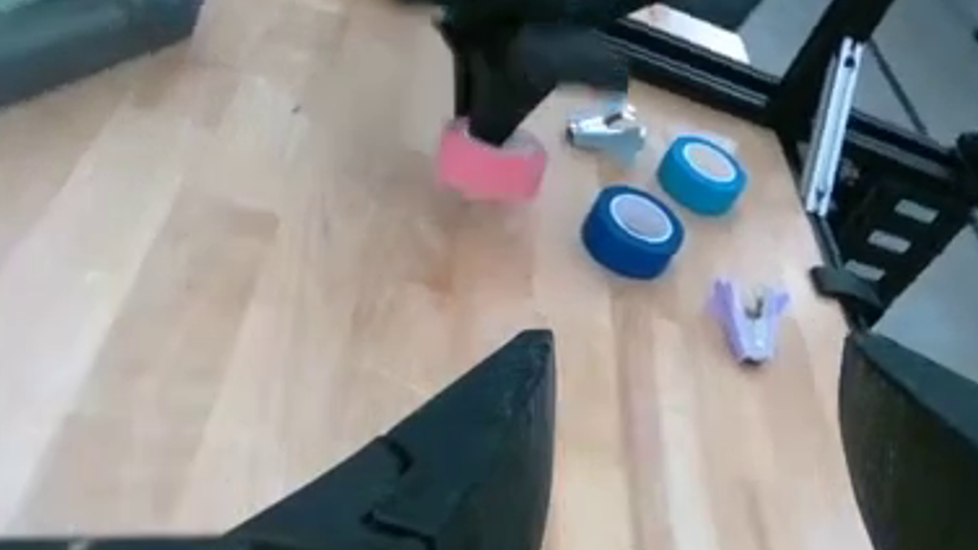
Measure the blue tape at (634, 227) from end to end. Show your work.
Actual size ≈ 5.7 cm
Edges: (589, 212), (672, 254)
Apparent size = sqrt((672 - 589)^2 + (254 - 212)^2) = 93 px
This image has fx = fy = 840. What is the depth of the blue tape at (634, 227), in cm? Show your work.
Distance = focal length * actual size / apparent size = 840 * 5.7 / 93 = 51.5 cm
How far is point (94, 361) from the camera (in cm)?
33.0
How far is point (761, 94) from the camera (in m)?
0.759
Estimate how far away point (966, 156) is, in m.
0.846
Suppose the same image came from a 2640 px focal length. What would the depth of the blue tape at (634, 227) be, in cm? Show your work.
Distance = focal length * actual size / apparent size = 2640 * 5.7 / 93 = 161.8 cm
